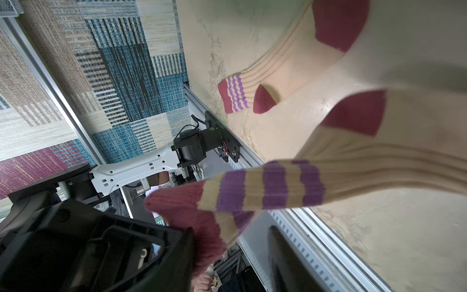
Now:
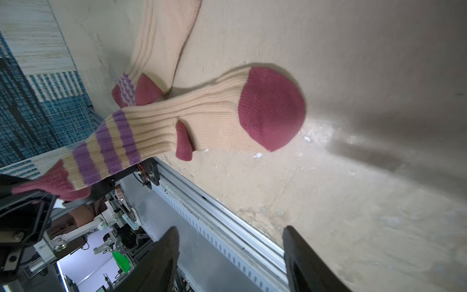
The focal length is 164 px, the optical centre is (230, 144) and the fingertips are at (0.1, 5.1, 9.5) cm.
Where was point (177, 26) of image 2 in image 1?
[314, 67]
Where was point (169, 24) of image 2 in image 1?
[305, 62]
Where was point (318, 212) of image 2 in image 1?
[404, 238]
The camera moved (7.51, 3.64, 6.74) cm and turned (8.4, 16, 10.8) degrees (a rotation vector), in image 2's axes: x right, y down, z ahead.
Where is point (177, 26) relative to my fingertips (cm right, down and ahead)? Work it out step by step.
Match in image 1: (314, 67)
Lens distortion: small
With the camera's turn undone = (314, 67) rotated by (-8.4, -16, -10.8) degrees = (248, 91)
Shift in x = 248 - 177 = 71 px
Pixels from centre = 248 - 230 = 18 px
Depth = (focal length * move right - pixels from centre * move ahead) / shift = (164 * 7.51 - 18 * 6.74) / 71 = (1231.64 - 121.32) / 71 = 1110.32 / 71 = 15.6 cm
Right of the camera: about -5.0 cm
Down from the camera: about -10.5 cm
From the fingertips = (right, down, depth) - fingertips = (-5.0, -10.5, 15.6) - (0.1, 5.1, 9.5) = (-5.1, -15.6, 6.1) cm
Between the fingers? no
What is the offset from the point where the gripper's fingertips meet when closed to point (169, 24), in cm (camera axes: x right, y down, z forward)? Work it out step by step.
Match in image 1: (305, 62)
Lens distortion: small
With the camera's turn undone = (305, 62) rotated by (-8.4, -16, -10.8) degrees = (240, 88)
Shift in x = 240 - 169 = 71 px
Pixels from centre = 240 - 230 = 10 px
Depth = (focal length * move right - pixels from centre * move ahead) / shift = (164 * 7.51 - 10 * 6.74) / 71 = (1231.64 - 67.4) / 71 = 1164.24 / 71 = 16.4 cm
Right of the camera: about -6.1 cm
Down from the camera: about -11.2 cm
From the fingertips = (right, down, depth) - fingertips = (-6.1, -11.2, 16.4) - (0.1, 5.1, 9.5) = (-6.2, -16.3, 6.9) cm
Between the fingers? no
